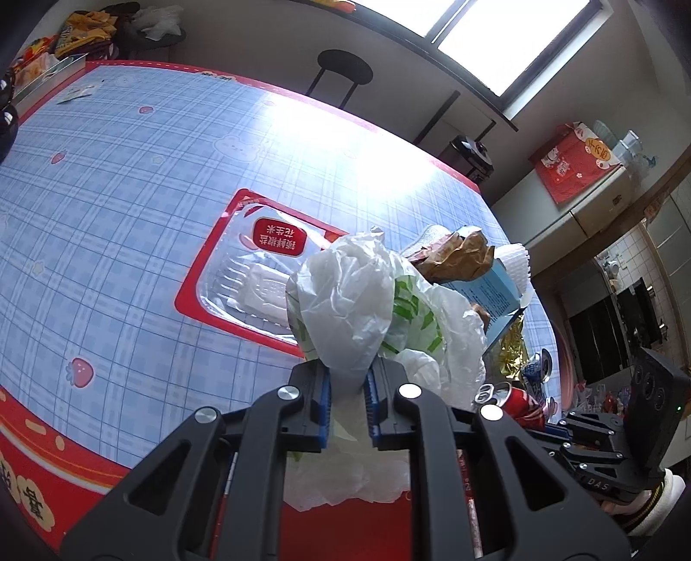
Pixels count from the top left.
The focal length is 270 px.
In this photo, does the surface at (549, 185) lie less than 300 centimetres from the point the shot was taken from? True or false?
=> True
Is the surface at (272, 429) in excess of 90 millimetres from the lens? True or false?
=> False
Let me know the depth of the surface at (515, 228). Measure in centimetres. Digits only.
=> 149.8
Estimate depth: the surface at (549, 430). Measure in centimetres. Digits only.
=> 13.9
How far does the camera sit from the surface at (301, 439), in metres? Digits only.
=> 0.065
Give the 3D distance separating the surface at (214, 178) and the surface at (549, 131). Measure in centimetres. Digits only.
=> 198.9
